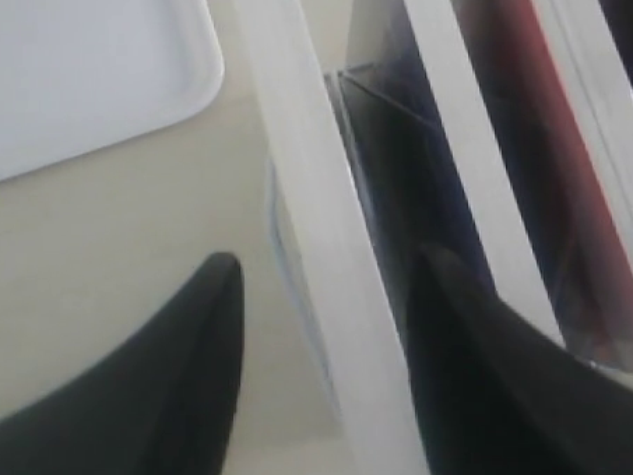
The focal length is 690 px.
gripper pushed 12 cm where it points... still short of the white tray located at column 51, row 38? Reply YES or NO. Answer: YES
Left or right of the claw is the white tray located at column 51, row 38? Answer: left
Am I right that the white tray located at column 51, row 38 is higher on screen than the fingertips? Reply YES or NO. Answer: YES
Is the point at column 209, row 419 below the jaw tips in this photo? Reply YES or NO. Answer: YES
